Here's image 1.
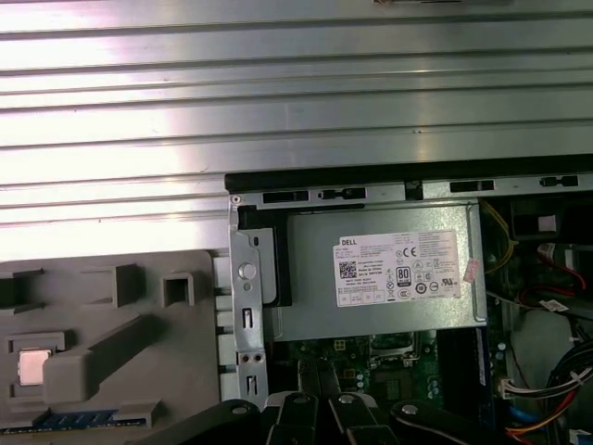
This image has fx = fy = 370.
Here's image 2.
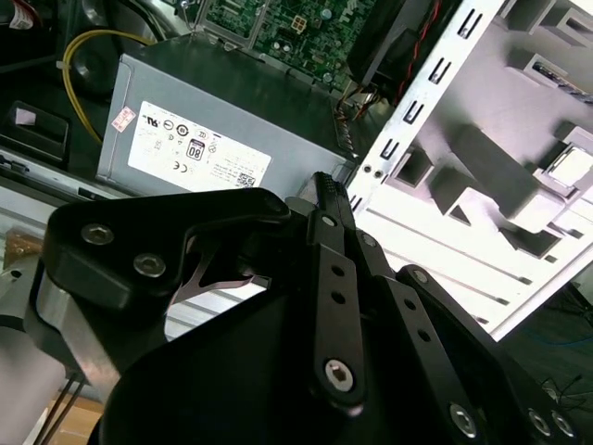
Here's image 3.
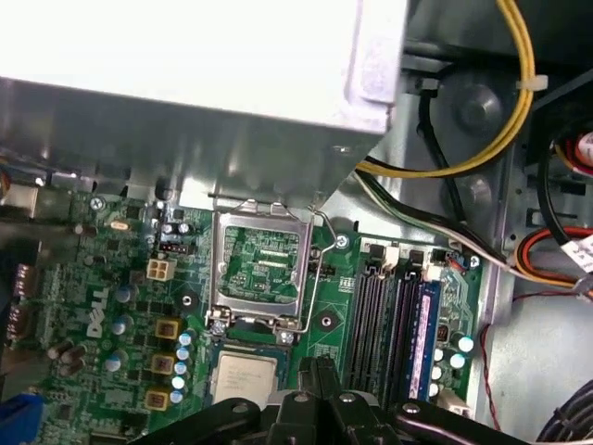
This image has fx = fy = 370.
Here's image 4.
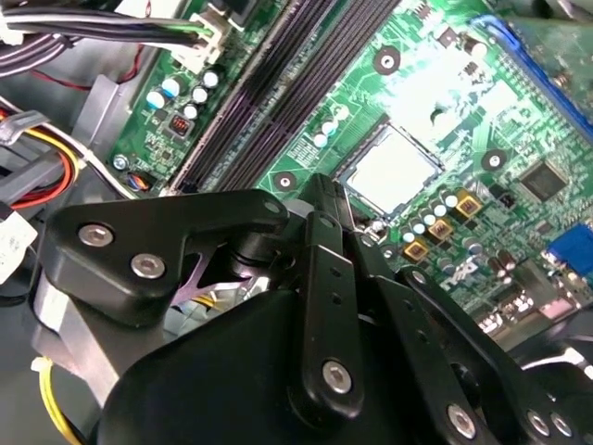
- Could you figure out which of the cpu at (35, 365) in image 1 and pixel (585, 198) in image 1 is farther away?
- It would be the cpu at (35, 365) in image 1.
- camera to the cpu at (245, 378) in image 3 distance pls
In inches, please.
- 7.5 inches.
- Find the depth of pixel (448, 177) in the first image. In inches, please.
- 8.6 inches, roughly.
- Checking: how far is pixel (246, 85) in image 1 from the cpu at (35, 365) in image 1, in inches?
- 13.8 inches or so.
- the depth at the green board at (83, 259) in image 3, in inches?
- Close to 7.8 inches.
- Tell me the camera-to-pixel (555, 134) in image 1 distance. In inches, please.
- Looks like 15.7 inches.
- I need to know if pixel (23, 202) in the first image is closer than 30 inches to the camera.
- yes
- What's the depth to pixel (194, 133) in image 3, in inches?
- That's 3.0 inches.
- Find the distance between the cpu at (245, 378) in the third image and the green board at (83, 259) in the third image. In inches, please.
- The distance is about 4.3 inches.
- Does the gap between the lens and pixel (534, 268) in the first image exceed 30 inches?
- no
